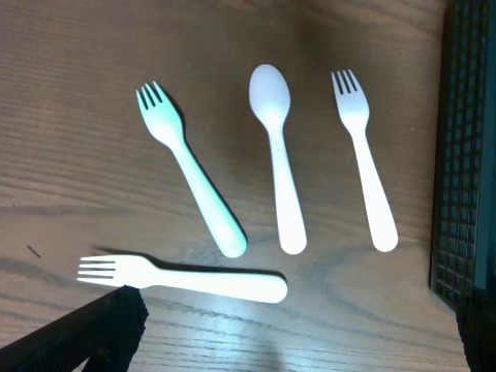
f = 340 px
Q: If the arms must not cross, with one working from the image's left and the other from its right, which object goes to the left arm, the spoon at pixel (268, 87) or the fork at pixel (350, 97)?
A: The spoon.
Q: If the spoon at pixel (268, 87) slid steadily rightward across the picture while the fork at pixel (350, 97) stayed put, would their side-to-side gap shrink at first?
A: Yes.
